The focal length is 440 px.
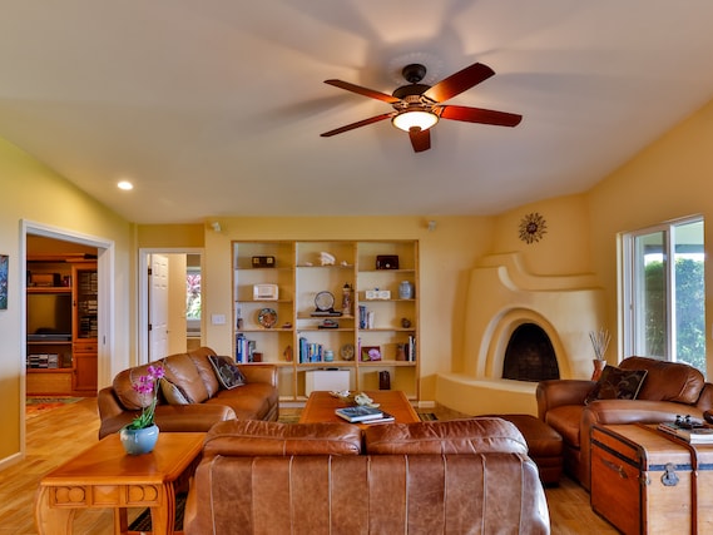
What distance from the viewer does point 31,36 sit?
2368 mm

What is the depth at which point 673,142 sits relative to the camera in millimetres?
3681

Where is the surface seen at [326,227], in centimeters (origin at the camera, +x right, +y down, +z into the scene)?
(-37, -49, 542)

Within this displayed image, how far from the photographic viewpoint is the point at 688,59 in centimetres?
282

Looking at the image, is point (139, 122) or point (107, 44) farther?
point (139, 122)

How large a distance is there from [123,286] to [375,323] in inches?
126

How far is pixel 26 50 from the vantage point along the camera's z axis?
2.48 metres

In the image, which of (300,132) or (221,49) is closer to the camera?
(221,49)

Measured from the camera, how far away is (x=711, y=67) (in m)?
2.91

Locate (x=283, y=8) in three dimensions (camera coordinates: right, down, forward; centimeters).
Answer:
(-37, -130, 220)

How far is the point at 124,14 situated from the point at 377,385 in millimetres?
4696

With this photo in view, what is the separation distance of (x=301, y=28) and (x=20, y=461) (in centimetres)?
403

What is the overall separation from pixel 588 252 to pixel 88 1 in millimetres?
4896

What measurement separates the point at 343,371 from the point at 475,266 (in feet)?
6.88

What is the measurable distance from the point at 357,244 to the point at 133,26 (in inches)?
143

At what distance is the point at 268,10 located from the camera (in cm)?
222

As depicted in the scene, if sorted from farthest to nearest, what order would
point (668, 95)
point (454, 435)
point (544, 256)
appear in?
point (544, 256) > point (668, 95) > point (454, 435)

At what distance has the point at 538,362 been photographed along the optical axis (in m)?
5.09

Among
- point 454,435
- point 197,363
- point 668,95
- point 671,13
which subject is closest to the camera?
point 454,435

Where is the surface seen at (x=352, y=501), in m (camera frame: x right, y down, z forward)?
(-0.02, 0.89, 1.67)

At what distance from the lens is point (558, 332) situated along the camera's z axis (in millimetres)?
4702

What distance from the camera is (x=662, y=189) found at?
3.82 meters

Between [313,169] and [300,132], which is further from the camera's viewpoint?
[313,169]
